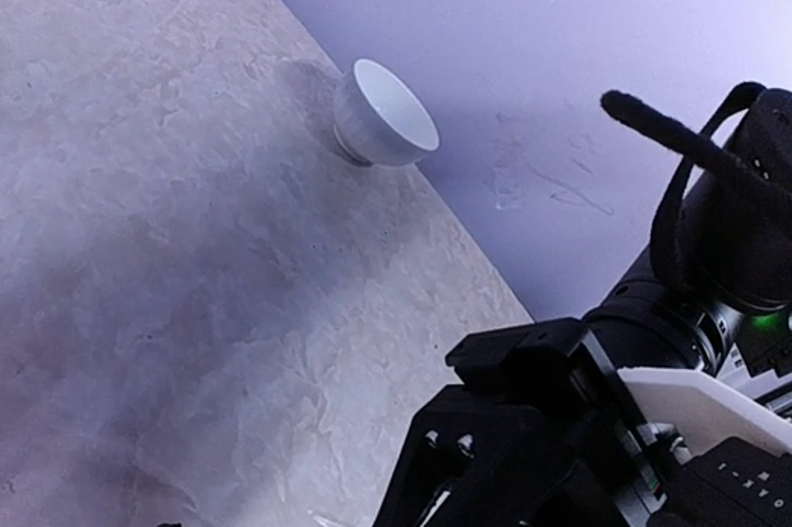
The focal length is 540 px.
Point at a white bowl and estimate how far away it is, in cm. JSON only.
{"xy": [383, 126], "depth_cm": 45.9}
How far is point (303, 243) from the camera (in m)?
0.391
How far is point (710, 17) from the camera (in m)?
0.513
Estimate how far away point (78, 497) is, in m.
0.184
